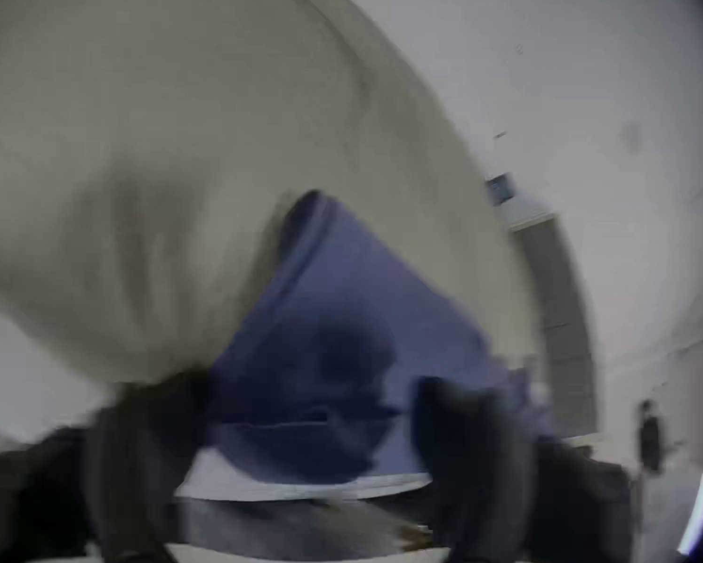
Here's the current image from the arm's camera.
the surface at (513, 185) further than 0.7 m from cam -> Yes
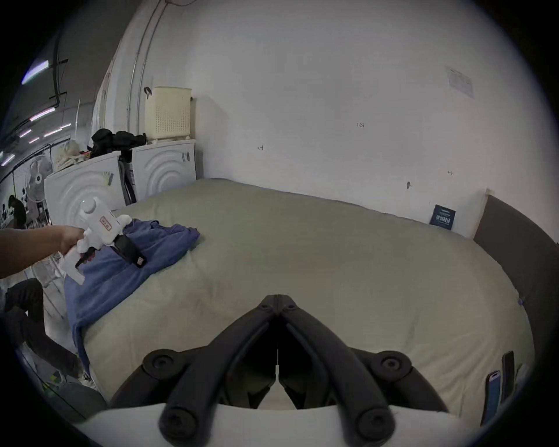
the surface at (373, 299) further than 0.1 m from cam -> Yes
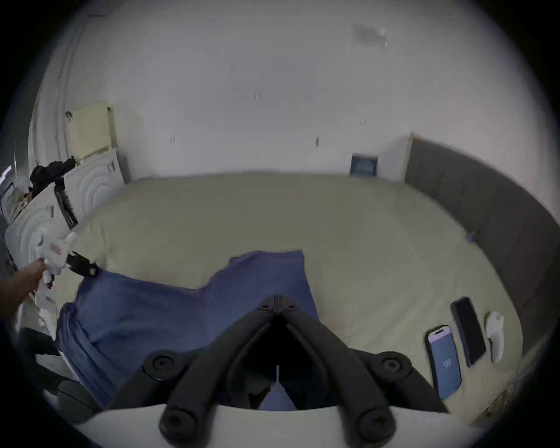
the surface at (136, 243) further than 0.78 m from cam -> No
